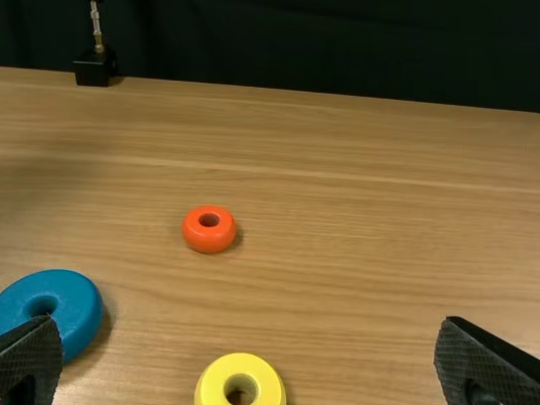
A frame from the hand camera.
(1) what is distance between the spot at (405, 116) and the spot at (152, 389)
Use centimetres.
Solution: 49.9 centimetres.
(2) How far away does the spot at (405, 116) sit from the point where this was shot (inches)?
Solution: 22.7 inches.
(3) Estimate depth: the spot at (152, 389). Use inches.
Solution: 8.8 inches.
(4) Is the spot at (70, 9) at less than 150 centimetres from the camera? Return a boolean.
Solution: True
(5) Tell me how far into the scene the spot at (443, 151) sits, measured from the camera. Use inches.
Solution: 19.7 inches.
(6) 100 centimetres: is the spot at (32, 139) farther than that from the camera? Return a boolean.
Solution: False
